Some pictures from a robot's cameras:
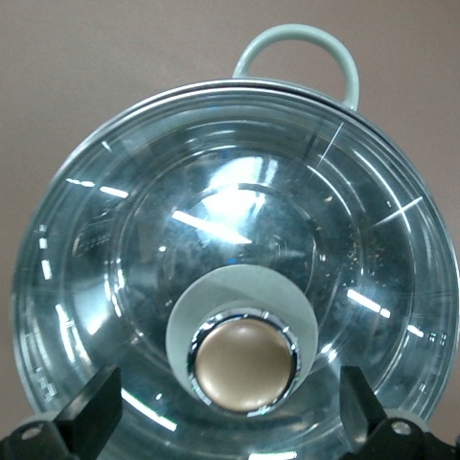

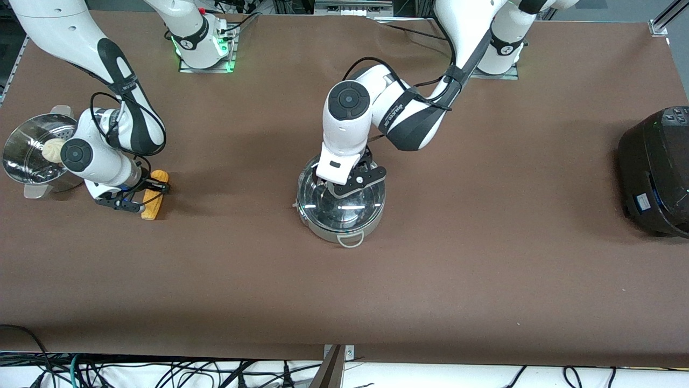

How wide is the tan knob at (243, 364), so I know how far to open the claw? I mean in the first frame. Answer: Maybe 3.8 centimetres.
